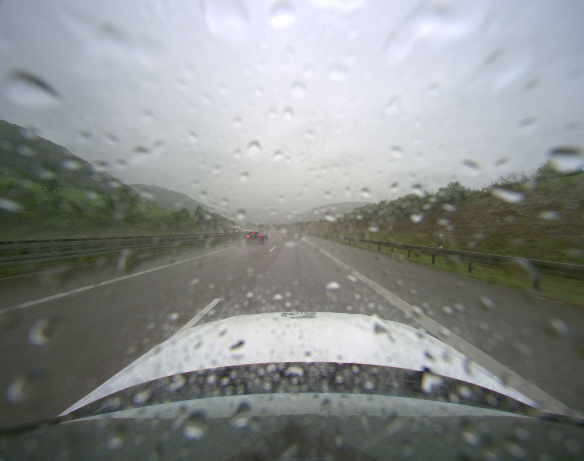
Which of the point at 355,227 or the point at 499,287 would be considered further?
the point at 355,227

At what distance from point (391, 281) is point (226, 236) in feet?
101

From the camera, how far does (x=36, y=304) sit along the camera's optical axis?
4712 millimetres

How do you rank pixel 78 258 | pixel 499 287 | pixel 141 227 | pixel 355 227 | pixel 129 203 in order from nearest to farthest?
pixel 499 287, pixel 78 258, pixel 355 227, pixel 141 227, pixel 129 203

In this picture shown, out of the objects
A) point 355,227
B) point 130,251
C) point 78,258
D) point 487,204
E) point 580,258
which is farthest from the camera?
point 355,227

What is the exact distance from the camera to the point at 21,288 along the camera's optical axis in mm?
7912

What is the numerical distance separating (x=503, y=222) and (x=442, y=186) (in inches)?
416

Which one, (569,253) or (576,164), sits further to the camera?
(576,164)

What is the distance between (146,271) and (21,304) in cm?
397

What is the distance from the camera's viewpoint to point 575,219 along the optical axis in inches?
370

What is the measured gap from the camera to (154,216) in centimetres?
5723

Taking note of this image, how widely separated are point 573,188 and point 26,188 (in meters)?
55.4

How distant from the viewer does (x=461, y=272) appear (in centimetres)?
729

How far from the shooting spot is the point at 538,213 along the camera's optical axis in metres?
11.5

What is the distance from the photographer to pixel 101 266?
11059 mm

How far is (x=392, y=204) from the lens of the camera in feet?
110

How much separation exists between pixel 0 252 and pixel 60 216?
33.1 metres

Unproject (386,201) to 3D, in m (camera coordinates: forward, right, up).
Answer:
(36.00, 14.81, 4.51)

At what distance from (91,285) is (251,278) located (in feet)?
15.1

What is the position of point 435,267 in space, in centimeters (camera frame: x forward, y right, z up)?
(869, 553, -150)

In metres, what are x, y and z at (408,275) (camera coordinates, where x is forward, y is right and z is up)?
(7.07, 3.65, -1.47)

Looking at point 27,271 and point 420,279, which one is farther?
point 27,271

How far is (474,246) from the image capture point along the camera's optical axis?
1192cm
